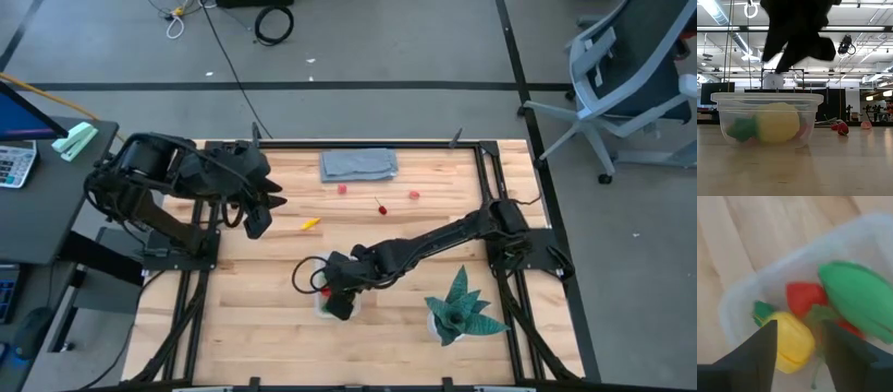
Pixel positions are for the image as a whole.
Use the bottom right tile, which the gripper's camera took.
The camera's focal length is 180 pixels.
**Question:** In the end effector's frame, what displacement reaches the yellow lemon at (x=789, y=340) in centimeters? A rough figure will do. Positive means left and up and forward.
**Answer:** 1, -3, 3

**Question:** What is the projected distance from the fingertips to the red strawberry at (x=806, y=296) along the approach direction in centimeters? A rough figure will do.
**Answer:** 6

